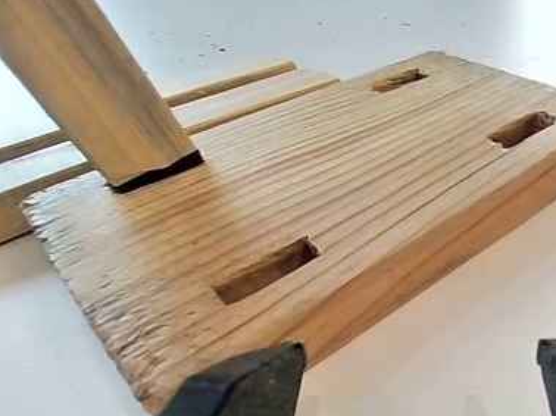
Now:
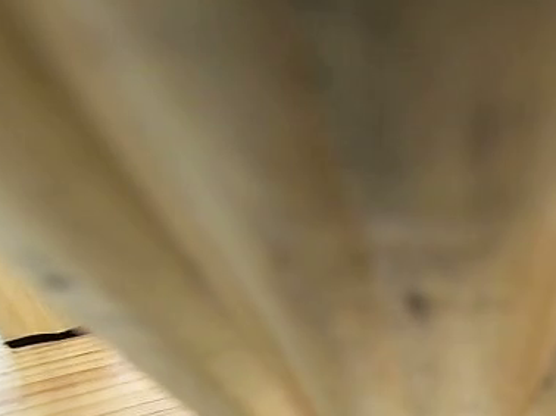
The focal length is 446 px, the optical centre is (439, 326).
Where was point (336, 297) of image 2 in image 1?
out of view
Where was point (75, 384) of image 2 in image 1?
[205, 202]
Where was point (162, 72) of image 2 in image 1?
out of view
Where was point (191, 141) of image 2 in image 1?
out of view
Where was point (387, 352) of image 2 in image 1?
out of view
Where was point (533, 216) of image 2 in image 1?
out of view
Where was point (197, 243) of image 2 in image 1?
out of view
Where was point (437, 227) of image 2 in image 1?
out of view
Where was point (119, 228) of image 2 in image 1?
out of view
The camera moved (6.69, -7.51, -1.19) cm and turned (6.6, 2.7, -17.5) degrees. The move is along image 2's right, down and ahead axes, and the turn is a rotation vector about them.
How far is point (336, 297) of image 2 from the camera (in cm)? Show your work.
In image 1: out of view, so can't triangulate
Depth ~ 4.3 cm
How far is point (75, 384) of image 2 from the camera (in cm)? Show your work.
In image 1: (205, 202)
Lens distortion: small
Corrected for the turn = (205, 202) rotated by (-6.6, -2.7, 17.5) degrees = (227, 186)
Shift in y = 186 - 384 = -198 px
Pixels from centre = 186 - 326 = -140 px
Depth = (focal length * move down - pixels from centre * move ahead) / shift = (446 * (-7.51) - (-140) * (-1.19)) / (-198) = (-3349.46 - 166.6) / (-198) = -3516.06 / (-198) = 17.8 cm
